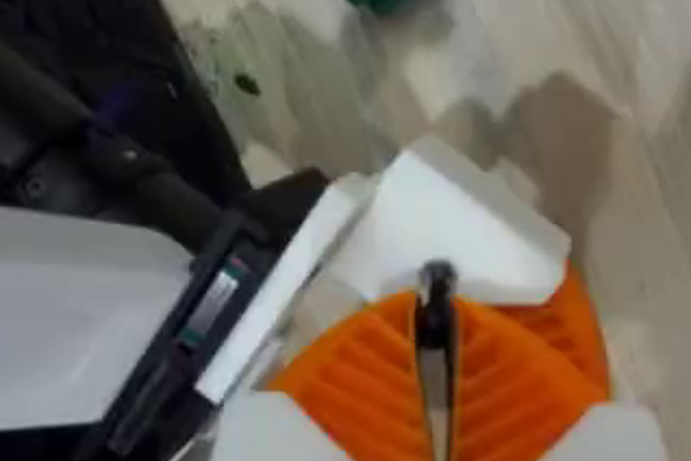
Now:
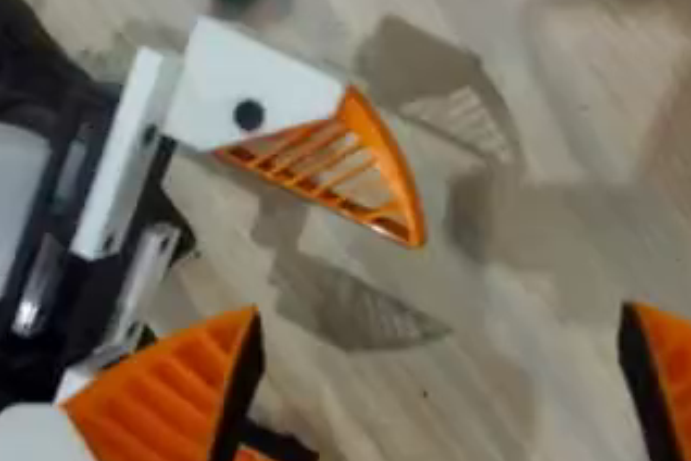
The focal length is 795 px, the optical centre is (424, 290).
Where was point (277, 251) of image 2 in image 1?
hidden
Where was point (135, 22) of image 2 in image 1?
[259, 4]
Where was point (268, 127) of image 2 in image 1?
[457, 295]
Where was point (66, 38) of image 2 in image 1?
[175, 1]
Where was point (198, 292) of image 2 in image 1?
hidden
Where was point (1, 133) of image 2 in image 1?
[134, 253]
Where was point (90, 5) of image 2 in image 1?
out of view
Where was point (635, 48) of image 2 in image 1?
out of view
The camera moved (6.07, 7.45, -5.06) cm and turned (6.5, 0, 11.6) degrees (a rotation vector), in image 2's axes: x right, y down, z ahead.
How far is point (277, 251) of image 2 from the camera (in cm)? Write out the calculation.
Match in image 1: hidden, so can't triangulate
Depth ≈ 46.4 cm
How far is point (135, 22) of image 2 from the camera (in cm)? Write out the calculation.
Match in image 1: (259, 4)
Lens distortion: small
With the camera's turn undone = (259, 4) rotated by (-6.5, 0, -11.6) degrees = (221, 139)
Parallax in y = 139 − 22 = 117 px
Pixels from centre = 139 − 290 = -151 px
Depth = (focal length × move down − pixels from centre × move ahead) ÷ parallax = (795 × 7.45 − (-151) × (-5.06)) ÷ 117 = (5922.75 − 764.06) ÷ 117 = 5158.69 ÷ 117 = 44.1 cm
